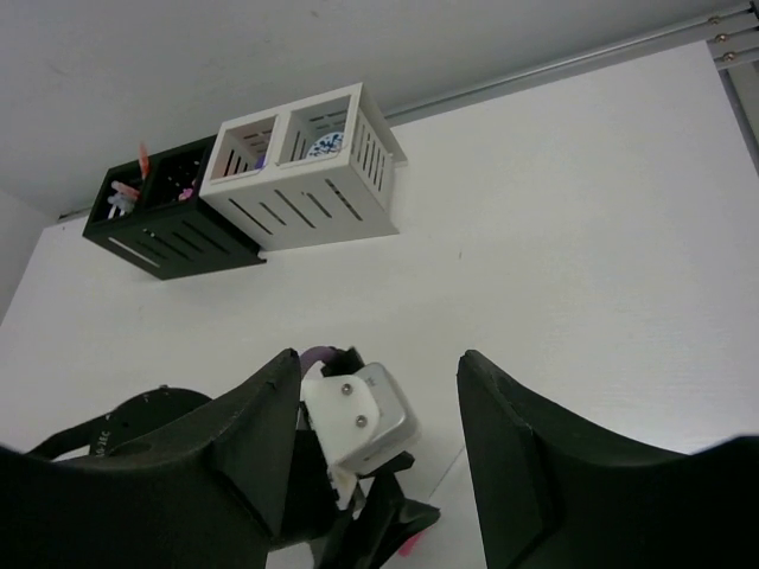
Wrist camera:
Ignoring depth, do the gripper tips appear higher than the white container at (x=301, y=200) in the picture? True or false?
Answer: False.
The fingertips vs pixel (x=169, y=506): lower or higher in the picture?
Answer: In the picture, the fingertips appear higher than pixel (x=169, y=506).
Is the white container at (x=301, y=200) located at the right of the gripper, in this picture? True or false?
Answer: false
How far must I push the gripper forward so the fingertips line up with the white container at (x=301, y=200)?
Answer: 0.318 metres along the approach axis.
